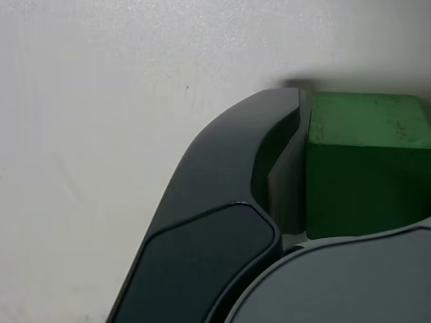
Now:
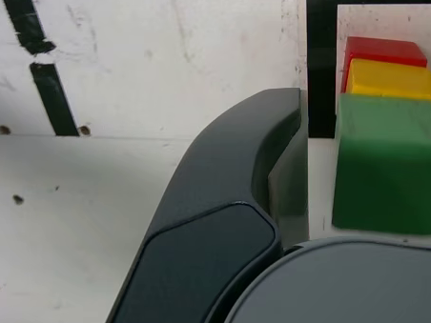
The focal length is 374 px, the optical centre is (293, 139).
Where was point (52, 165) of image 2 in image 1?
out of view
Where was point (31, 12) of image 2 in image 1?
out of view
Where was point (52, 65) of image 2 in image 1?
out of view
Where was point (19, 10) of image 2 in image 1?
out of view
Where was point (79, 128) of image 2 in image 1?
out of view
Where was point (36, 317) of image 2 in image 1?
out of view
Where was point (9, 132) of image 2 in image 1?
out of view
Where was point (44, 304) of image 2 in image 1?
out of view
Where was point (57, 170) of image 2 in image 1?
out of view
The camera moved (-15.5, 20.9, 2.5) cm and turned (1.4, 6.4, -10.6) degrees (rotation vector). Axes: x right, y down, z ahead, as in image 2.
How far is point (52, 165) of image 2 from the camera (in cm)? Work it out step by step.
Same point in image 1: out of view, so can't triangulate
Depth: about 28.9 cm
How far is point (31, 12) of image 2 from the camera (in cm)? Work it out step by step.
Same point in image 1: out of view, so can't triangulate
Depth: about 23.2 cm
